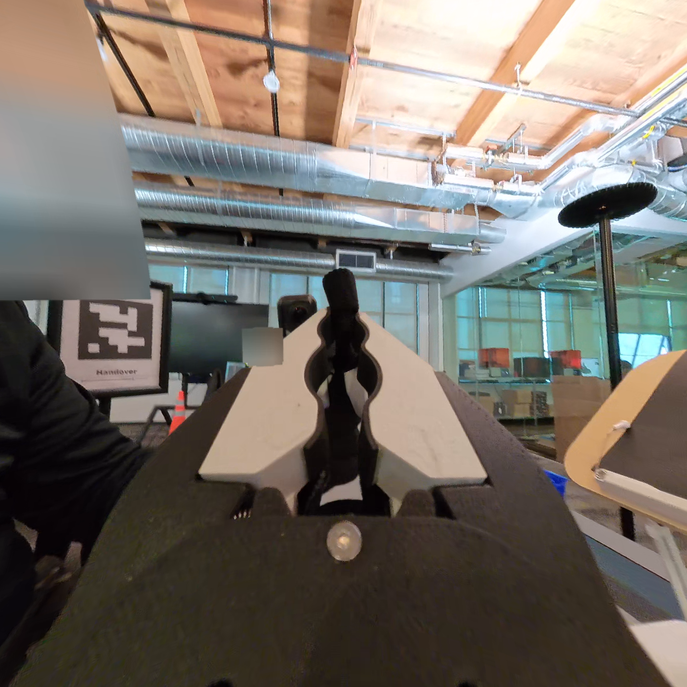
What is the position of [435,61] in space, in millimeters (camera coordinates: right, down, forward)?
(739, -2267, 2319)

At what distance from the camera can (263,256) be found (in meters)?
4.74

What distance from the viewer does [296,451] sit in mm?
69

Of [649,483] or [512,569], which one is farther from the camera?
[649,483]

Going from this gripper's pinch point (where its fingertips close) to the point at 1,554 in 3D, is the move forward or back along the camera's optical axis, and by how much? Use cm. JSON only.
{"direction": "forward", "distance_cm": 13.7}

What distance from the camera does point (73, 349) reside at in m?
0.65

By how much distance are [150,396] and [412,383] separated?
221.87 inches

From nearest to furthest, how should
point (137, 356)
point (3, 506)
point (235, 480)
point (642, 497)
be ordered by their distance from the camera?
point (235, 480), point (642, 497), point (3, 506), point (137, 356)

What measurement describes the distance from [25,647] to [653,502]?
2.106 feet

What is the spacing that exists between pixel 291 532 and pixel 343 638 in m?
0.02

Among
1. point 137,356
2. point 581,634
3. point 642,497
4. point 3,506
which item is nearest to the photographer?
point 581,634

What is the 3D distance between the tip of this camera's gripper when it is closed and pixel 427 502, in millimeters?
106

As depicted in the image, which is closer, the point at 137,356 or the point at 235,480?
the point at 235,480

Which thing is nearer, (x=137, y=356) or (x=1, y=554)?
(x=1, y=554)

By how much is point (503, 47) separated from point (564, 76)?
65.7cm

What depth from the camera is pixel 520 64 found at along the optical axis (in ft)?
6.93

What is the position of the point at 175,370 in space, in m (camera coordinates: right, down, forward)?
(-2.156, 0.351, 3.691)

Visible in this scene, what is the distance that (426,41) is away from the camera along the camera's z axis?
217.4 centimetres

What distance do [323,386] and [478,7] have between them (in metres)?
3.09

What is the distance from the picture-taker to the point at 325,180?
9.383 ft

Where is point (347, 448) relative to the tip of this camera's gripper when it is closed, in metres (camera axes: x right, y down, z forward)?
(0.002, 0.077, 0.017)

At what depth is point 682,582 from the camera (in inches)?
11.55

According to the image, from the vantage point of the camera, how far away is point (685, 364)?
36.6cm

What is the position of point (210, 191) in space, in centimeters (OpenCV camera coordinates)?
(-150.6, -173.0, 327.5)

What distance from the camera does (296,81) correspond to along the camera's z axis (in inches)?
98.82

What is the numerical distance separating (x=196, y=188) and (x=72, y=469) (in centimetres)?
372.9

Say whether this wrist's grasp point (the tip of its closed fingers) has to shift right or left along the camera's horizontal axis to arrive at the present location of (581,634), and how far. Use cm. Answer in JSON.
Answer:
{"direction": "right", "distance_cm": 3.3}
